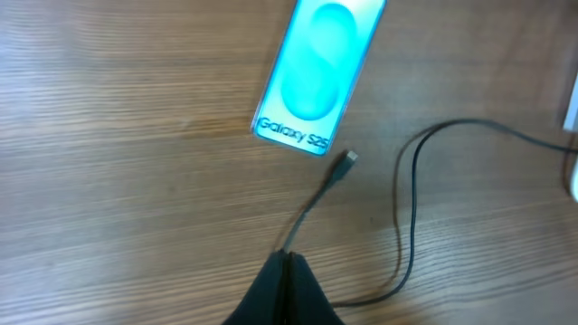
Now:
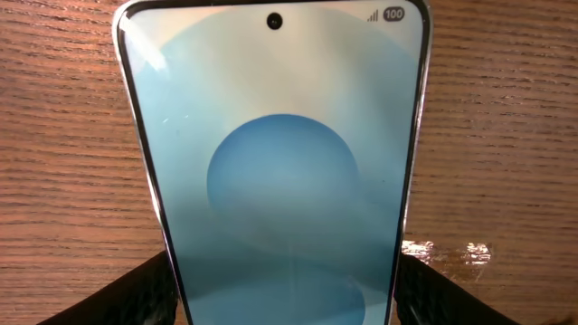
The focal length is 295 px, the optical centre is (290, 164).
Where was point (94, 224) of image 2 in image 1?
[119, 121]
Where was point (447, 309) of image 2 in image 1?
on the gripper
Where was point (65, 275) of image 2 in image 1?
[106, 149]
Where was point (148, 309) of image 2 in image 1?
on the gripper
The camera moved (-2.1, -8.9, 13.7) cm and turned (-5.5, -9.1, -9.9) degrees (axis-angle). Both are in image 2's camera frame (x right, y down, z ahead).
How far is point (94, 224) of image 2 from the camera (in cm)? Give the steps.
In image 1: (119, 121)
Lens distortion: small
Without the rotation = (119, 121) rotated by (5.5, 9.1, 9.9) degrees = (185, 72)
Disparity in y = 72 − 224 = -152 px
Pixels from centre = 72 − 164 = -92 px
Depth = (focal length × move down − pixels from centre × move ahead) / disparity = (295 × (-8.9) − (-92) × 13.7) / (-152) = (-2625.5 − (-1260.4)) / (-152) = -1365.1 / (-152) = 9.0 cm
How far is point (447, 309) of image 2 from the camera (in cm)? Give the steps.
In image 1: it moves with the camera, so can't triangulate
Depth ≈ 6.6 cm
